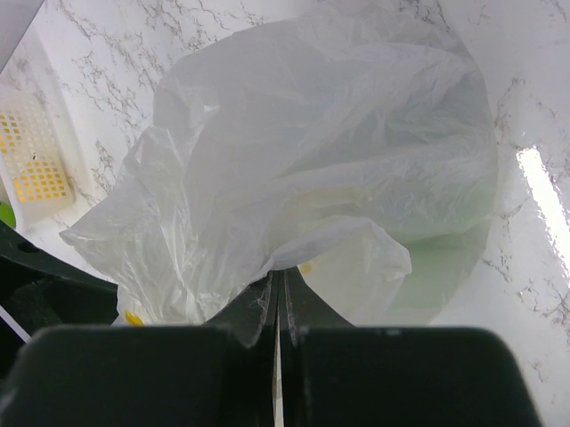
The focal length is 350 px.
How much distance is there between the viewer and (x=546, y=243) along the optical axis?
10.55 inches

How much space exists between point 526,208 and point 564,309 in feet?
0.28

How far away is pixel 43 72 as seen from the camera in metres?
0.56

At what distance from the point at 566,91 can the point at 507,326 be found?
0.19 metres

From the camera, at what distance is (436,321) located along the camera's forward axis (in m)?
0.32

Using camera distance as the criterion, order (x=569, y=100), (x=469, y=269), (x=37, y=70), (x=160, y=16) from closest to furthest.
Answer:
1. (x=569, y=100)
2. (x=469, y=269)
3. (x=160, y=16)
4. (x=37, y=70)

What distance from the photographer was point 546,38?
242mm

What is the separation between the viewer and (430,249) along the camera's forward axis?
0.983 ft

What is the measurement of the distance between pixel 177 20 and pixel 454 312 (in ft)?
1.41

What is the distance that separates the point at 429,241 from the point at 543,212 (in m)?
0.09

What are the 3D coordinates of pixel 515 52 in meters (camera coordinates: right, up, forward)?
(0.170, 0.119, 0.252)

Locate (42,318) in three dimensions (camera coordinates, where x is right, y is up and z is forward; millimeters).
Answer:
(-119, -51, 170)

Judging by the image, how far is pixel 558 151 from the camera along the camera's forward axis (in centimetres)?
25.2

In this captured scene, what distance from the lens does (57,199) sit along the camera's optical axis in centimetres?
55.6

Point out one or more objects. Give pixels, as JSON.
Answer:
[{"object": "bag", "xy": [321, 161]}]

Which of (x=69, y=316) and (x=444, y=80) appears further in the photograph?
(x=444, y=80)

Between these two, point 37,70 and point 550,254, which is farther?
point 37,70

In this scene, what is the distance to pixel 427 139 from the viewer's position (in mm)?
266
